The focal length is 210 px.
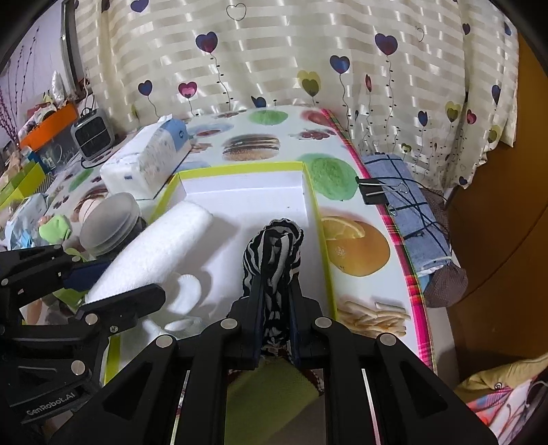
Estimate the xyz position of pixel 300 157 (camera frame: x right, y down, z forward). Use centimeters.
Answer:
(3.9, -10.3, 28.7)

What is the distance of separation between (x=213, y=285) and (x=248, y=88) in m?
0.488

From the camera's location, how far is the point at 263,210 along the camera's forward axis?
217 millimetres

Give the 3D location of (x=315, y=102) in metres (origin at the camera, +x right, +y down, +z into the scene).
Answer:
(0.111, -0.327, 0.464)

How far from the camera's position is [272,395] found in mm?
81

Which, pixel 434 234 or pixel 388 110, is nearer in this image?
pixel 434 234

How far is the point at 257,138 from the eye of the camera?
13.27 inches

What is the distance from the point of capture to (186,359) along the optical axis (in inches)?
2.46

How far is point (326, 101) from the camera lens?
1.460ft

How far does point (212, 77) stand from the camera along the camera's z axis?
0.428 m

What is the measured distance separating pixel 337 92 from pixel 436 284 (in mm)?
542

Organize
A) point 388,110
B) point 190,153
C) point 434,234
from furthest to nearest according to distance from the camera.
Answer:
point 388,110 > point 434,234 > point 190,153

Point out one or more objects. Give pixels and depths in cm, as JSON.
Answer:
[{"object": "green cloth", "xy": [270, 393], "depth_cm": 8.2}]

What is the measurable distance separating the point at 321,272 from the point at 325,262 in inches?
0.51

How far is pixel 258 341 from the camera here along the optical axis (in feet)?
0.236

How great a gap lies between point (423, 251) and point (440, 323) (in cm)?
56.8

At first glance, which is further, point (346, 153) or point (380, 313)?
point (346, 153)

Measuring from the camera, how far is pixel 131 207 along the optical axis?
150mm
